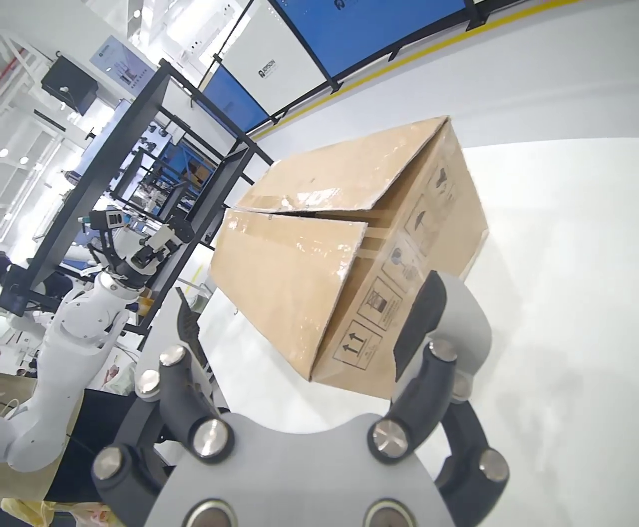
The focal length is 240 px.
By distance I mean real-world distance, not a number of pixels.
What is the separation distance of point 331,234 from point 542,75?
1.61 m

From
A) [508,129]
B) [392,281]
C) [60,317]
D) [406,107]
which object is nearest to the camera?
[392,281]

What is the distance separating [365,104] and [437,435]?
2.37 metres

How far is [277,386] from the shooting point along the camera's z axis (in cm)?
40.5

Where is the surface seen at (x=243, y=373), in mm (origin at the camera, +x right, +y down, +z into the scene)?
(-136, 222, 480)

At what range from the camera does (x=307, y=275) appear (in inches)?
7.98

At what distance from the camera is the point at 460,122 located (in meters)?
1.23

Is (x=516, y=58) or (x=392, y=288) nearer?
(x=392, y=288)

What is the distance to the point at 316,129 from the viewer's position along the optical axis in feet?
8.07

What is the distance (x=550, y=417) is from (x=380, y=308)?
0.17 meters

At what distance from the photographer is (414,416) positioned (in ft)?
0.20

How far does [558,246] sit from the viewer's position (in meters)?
0.23

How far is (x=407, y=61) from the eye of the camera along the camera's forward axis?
1922 millimetres

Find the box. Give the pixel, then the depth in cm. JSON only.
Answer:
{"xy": [310, 248], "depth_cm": 21.0}

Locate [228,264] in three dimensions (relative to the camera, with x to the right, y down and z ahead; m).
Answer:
(-0.118, 0.005, 0.345)

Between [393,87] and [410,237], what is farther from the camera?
[393,87]

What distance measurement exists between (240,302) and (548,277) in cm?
32.4

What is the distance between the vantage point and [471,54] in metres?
1.42
